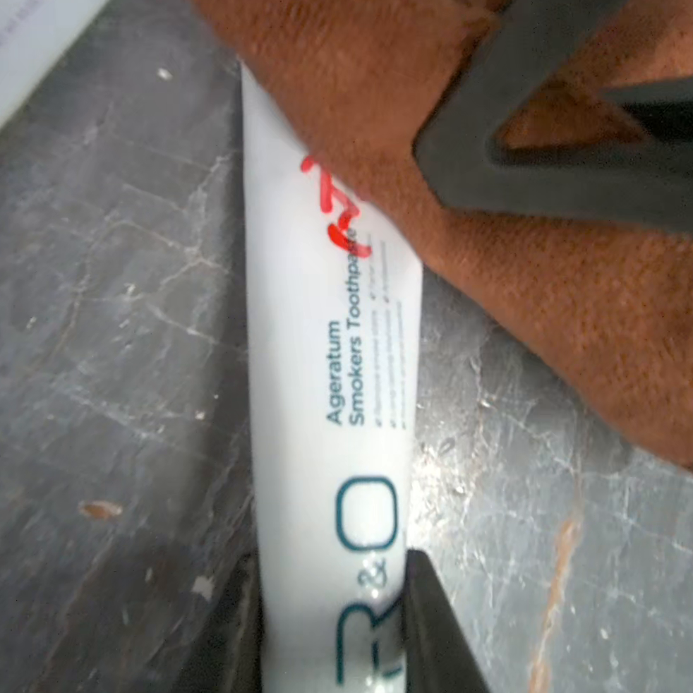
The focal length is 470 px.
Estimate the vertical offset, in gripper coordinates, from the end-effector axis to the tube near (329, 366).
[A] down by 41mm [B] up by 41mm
B

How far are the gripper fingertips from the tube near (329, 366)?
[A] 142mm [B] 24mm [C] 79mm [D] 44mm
D

